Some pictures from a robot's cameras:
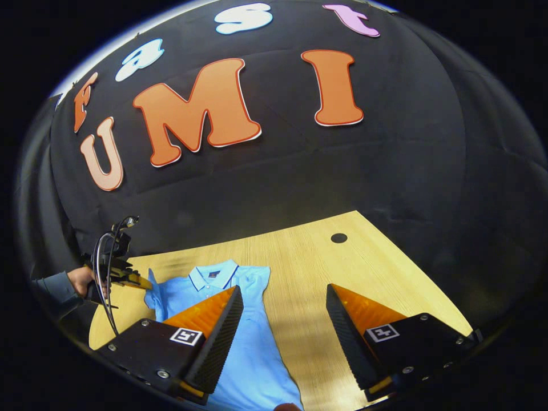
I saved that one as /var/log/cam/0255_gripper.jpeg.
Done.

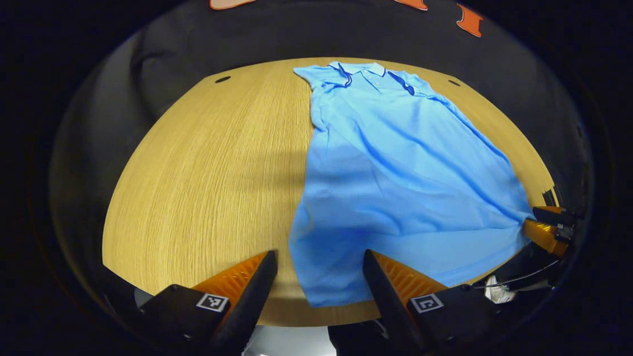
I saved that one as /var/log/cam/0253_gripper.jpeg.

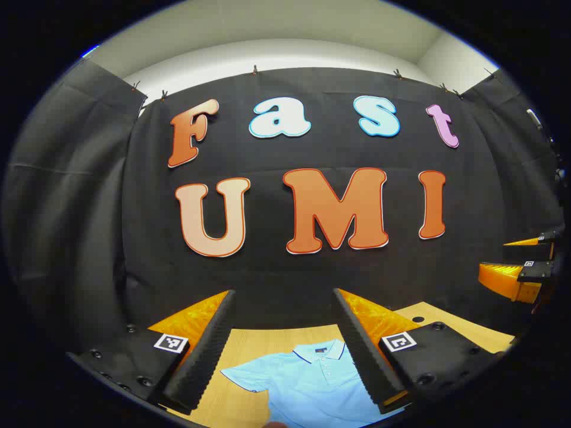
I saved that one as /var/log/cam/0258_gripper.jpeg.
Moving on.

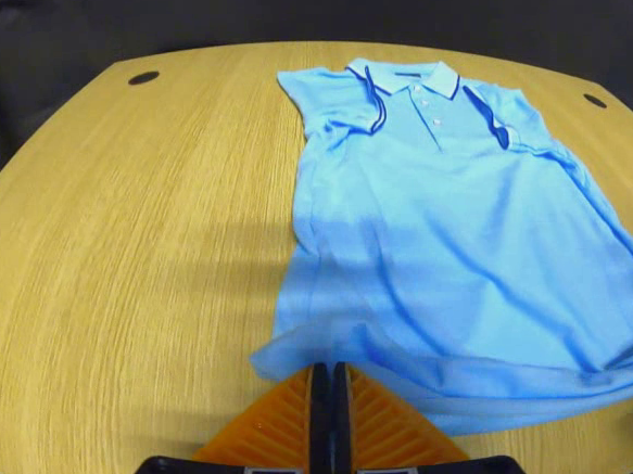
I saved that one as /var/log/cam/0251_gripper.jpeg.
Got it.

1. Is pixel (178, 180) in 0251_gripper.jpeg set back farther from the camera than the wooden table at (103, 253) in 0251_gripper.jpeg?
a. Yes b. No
a.
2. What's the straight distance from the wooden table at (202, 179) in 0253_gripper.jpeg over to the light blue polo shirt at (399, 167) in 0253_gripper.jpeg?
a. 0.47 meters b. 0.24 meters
b.
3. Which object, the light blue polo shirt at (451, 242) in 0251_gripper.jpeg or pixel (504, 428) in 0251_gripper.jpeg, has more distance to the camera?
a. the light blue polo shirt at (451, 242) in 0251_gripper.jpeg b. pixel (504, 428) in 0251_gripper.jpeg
a.
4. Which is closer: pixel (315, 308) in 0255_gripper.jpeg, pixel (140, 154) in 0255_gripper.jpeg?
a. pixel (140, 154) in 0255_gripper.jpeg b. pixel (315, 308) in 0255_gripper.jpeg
b.
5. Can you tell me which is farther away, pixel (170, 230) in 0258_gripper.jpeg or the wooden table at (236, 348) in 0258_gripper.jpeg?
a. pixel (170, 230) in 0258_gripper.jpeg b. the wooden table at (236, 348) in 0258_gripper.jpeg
a.
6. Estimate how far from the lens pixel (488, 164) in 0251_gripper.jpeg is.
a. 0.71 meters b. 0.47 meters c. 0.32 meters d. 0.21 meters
c.
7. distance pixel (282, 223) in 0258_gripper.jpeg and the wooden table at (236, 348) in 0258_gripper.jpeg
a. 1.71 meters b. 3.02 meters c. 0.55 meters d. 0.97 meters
c.
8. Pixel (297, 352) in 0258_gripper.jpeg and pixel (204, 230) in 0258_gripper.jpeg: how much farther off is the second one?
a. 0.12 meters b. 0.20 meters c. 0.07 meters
b.
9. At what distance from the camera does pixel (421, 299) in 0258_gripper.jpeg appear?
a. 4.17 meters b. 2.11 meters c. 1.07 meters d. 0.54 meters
d.
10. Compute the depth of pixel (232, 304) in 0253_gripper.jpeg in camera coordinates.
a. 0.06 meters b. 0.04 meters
a.
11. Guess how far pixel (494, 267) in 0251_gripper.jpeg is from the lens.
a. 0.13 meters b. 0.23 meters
b.
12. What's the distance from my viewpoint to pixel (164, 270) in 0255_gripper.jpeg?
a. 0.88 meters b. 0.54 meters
b.
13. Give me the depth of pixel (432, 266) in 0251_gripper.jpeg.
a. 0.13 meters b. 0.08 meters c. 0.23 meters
c.
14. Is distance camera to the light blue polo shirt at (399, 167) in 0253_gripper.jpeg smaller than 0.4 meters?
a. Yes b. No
a.
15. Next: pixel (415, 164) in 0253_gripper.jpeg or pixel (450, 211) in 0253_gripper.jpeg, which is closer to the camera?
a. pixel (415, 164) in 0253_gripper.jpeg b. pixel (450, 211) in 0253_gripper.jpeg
b.
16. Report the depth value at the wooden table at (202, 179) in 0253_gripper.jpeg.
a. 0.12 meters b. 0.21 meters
b.
